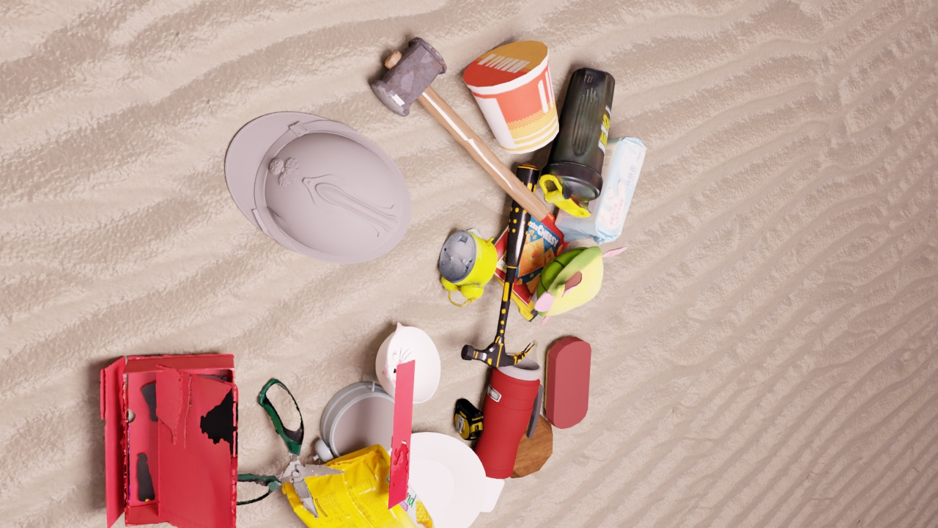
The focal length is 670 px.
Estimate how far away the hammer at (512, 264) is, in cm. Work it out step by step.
Opposite edges: (537, 169), (479, 361)
Real size across the view ≈ 31.5 cm
Apparent size = √((537 − 479)² + (361 − 169)²) = 201 px
Distance from the camera = focal length × real size / apparent size = 670 × 31.5 / 201 = 105.0 cm
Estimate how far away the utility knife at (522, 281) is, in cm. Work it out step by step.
Opposite edges: (507, 225), (520, 313)
Real size across the view ≈ 14.7 cm
Apparent size = √((520 − 507)² + (313 − 225)²) = 89 px
Distance from the camera = focal length × real size / apparent size = 670 × 14.7 / 89 = 110.7 cm
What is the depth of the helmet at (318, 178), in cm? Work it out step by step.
Opposite edges: (227, 186), (407, 186)
Real size across the view ≈ 23.2 cm
Apparent size = 407 − 227 = 180 px
Distance from the camera = focal length × real size / apparent size = 670 × 23.2 / 180 = 86.4 cm
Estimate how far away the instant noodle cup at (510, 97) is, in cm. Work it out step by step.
Opposite edges: (515, 41), (514, 153)
Real size across the view ≈ 16.3 cm
Apparent size = √((515 − 514)² + (153 − 41)²) = 112 px
Distance from the camera = focal length × real size / apparent size = 670 × 16.3 / 112 = 97.5 cm
